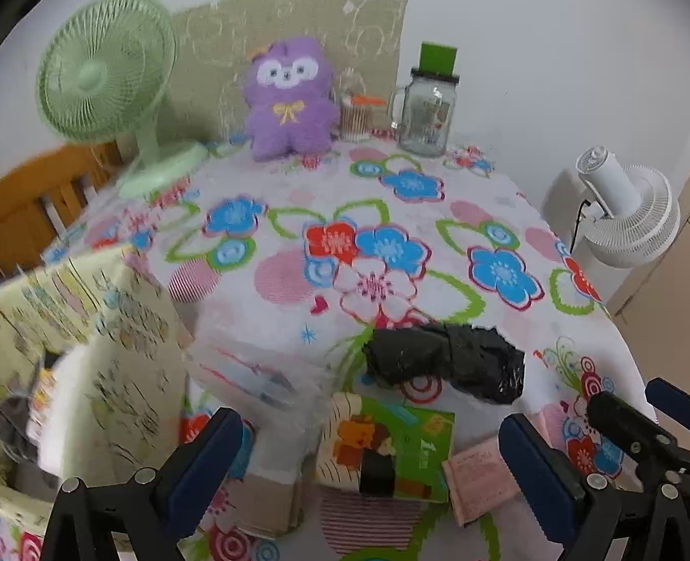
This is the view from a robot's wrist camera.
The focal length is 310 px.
Question: checking depth order, the point at 389,555 or the purple plush toy at 288,102 nearer the camera?
Answer: The point at 389,555.

Question: how far is it the rolled black plastic bag at 446,361 to the pink packet at 481,477
Answer: 2.8 in.

Question: If you stretched a string from the purple plush toy at 288,102 straight to the point at 408,230, how long would it be?
Answer: 10.6 in.

Question: What is the depth value of the point at 408,230?
Answer: 12.2 in.

Question: Can you see whether the green picture packet at 391,454 or the rolled black plastic bag at 446,361 is farther from the camera?
Answer: The rolled black plastic bag.

Question: Looking at this photo, is the point at 162,415 farther from the camera than the point at 439,260?
Answer: No.

Question: The point at 439,260 to the green picture packet at 391,454, how far?
Answer: 7.4 in.

